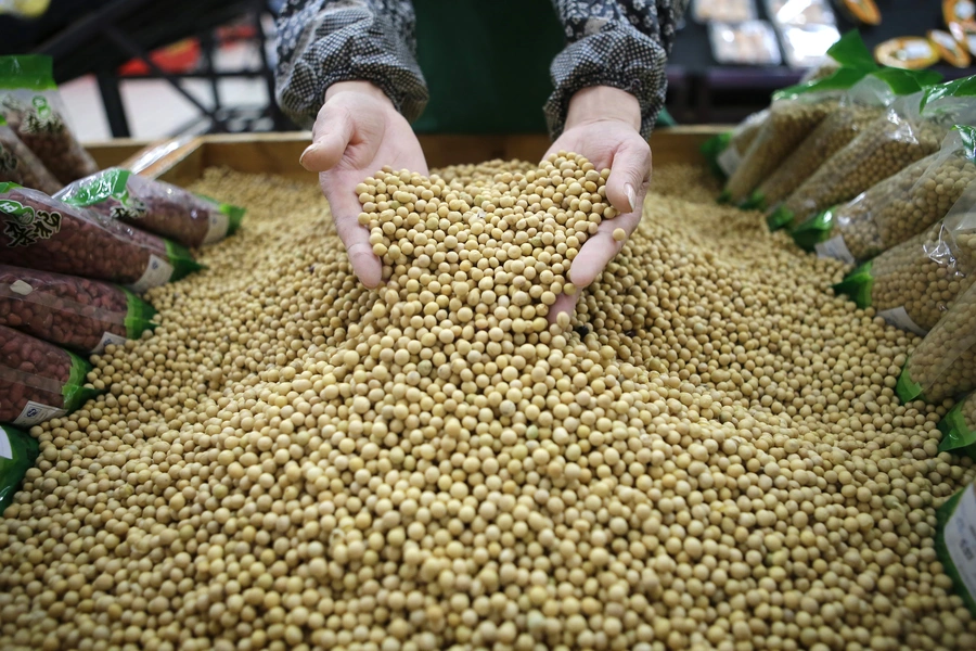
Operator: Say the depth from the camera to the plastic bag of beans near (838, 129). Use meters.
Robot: Its depth is about 0.745 meters.
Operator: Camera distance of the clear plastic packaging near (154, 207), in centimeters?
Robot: 68.6 centimeters from the camera.
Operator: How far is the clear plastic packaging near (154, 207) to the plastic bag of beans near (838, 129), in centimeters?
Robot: Roughly 61.9 centimeters.
